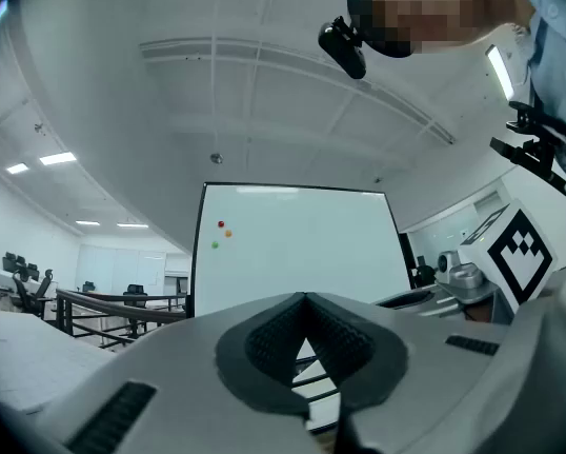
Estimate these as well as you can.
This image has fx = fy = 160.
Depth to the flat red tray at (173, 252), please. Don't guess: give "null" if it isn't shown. null
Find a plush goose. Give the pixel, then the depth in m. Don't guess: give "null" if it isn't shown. null
Do you see a whiteboard anywhere? Yes
